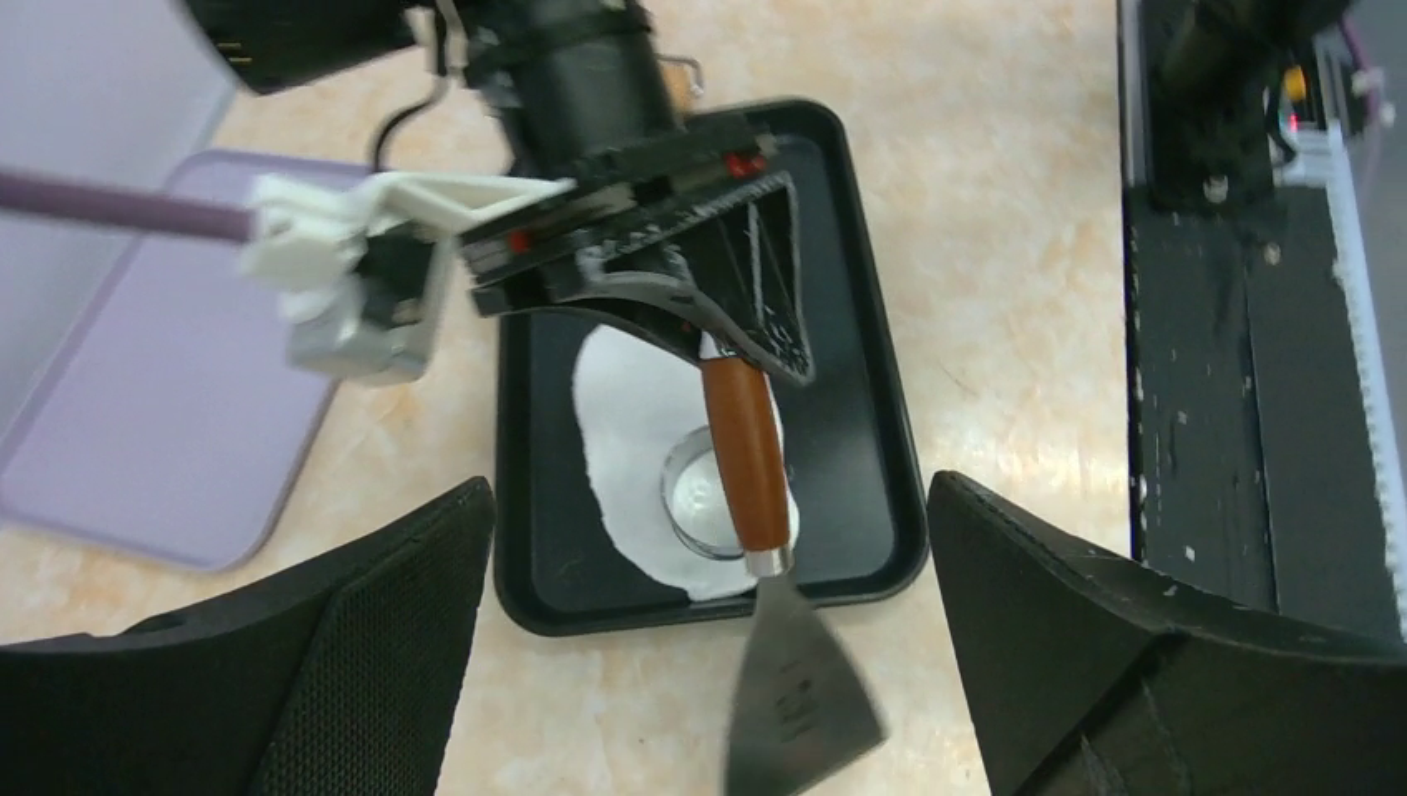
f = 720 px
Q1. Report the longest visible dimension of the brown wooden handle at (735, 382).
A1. 7.5 centimetres

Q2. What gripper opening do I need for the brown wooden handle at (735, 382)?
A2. 2.5 centimetres

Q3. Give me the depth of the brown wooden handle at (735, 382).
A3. 26.9 centimetres

